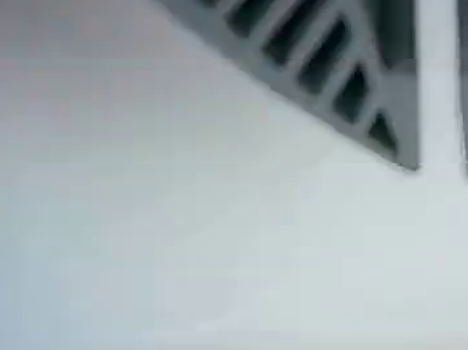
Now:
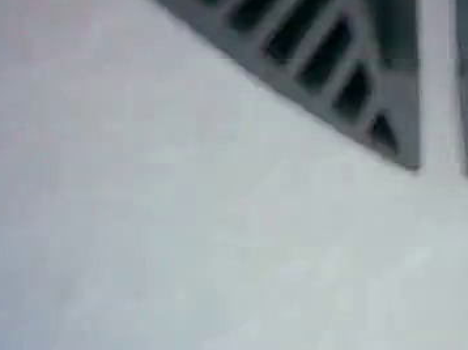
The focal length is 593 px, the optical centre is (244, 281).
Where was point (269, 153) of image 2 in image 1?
out of view
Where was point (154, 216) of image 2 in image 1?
out of view
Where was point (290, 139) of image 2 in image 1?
out of view
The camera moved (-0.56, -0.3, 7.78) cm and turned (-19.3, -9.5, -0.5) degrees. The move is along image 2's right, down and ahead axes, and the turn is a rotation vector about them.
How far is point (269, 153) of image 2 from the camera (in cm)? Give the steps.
Match in image 1: out of view, so can't triangulate
Estimated depth: about 19.3 cm
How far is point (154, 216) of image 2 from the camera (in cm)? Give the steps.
Match in image 1: out of view, so can't triangulate
Estimated depth: about 18.6 cm
